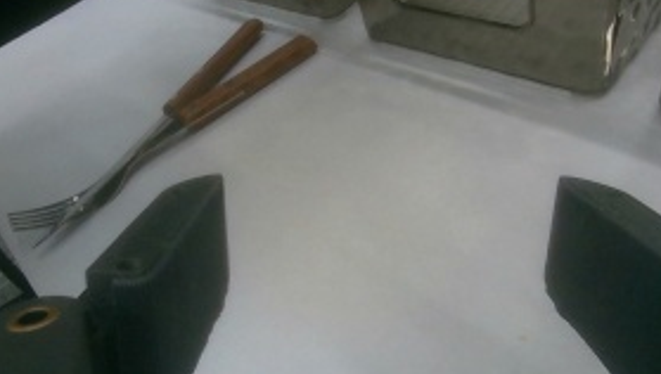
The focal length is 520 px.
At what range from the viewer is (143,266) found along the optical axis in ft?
0.225

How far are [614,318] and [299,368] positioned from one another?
0.134m

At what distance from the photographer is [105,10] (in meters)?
0.473

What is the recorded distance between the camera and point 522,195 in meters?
0.215

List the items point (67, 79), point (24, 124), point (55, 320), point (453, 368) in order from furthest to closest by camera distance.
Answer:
point (67, 79) → point (24, 124) → point (453, 368) → point (55, 320)

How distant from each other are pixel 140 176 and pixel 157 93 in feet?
0.265

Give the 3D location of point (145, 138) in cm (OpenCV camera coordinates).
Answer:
(-11.1, -2.9, 31.2)

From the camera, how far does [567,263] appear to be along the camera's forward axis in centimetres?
9.2

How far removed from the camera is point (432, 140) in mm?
250

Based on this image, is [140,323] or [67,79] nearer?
[140,323]

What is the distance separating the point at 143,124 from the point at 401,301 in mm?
215

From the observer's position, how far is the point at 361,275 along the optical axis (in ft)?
0.692

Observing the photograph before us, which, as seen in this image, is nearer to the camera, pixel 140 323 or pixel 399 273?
pixel 140 323

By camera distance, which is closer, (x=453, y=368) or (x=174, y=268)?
(x=174, y=268)

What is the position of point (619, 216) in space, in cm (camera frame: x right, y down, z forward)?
(4.6, 0.5, 8.0)

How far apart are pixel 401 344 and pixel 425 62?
0.168 m

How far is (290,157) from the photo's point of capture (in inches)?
10.67

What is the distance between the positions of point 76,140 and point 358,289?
0.233 m

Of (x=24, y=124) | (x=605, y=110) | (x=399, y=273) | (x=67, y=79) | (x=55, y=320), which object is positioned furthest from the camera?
(x=67, y=79)

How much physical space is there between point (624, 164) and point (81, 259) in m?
0.258

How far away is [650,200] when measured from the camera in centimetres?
19.7

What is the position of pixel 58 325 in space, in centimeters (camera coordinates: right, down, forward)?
(-3.3, 1.7, 6.4)

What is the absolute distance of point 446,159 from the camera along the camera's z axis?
240 mm
